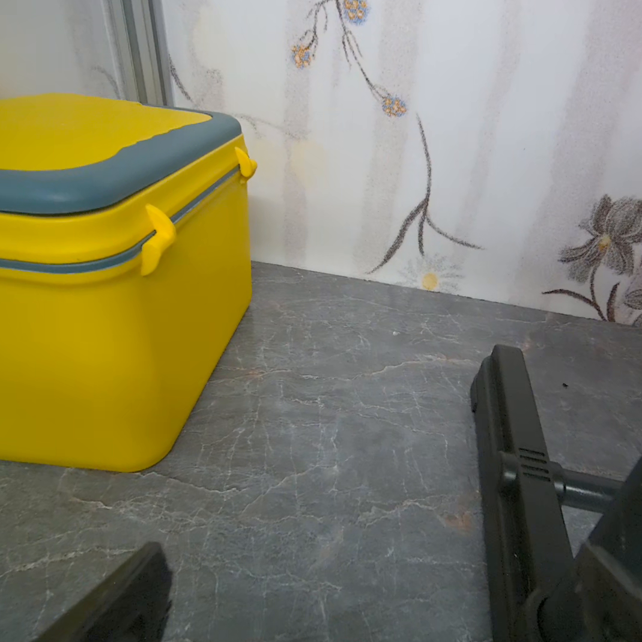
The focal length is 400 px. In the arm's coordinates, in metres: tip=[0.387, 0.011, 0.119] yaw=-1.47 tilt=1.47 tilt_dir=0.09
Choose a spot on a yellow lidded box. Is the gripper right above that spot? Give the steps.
Yellow lidded box: pixel (23, 277)
Spot straight below the gripper: below the picture
Gap right in the picture: about -0.139 m
Gap up in the picture: about 0.090 m
Picture right, in the arm's axes = (cos(yaw), sin(yaw)) = (cos(-1.47), sin(-1.47)) = (0.101, -0.995)
Picture up, in the arm's axes = (-sin(yaw), cos(yaw)) = (0.995, 0.101)
Move = gap right * picture right + gap up * picture up = -0.139 * (0.101, -0.995) + 0.090 * (0.995, 0.101) = (0.076, 0.147) m
Goal = tip + move = (0.387, 0.011) + (0.076, 0.147) = (0.463, 0.158) m
Distance to move = sqrt(0.076^2 + 0.147^2) = 0.165 m
Lined up (within 0.02 m)? 0.165 >= 0.02, so no
